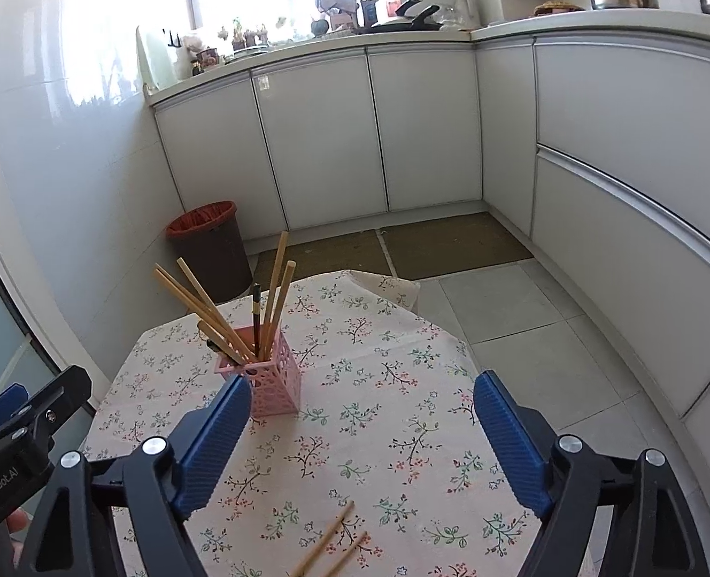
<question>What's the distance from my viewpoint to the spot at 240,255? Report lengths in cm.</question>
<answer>110 centimeters.</answer>
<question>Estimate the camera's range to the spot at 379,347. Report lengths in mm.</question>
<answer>469 millimeters.</answer>
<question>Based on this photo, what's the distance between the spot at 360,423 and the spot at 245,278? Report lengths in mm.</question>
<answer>896 millimeters.</answer>
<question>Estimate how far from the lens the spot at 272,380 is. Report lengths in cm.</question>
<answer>36 centimeters.</answer>
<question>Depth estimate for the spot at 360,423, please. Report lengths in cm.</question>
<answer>37 centimeters.</answer>
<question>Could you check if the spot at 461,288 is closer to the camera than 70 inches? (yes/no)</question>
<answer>Yes.</answer>
